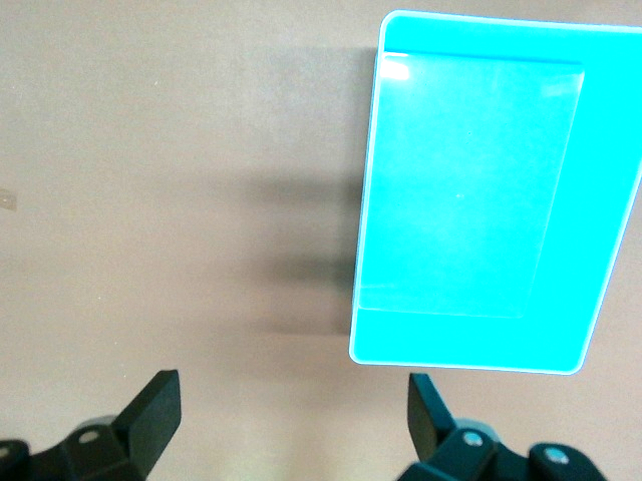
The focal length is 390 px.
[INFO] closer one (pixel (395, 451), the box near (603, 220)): The box near (603, 220).
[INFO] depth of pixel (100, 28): 15.4 in.
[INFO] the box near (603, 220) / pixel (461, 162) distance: 5.8 in.
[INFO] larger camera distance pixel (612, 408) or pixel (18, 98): Pixel (612, 408).
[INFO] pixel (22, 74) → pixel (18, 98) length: 1.0 in.
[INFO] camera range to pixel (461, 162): 17.0 in.
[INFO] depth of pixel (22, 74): 15.9 in.
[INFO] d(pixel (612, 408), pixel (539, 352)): 8.7 in.
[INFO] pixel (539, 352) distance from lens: 16.7 in.
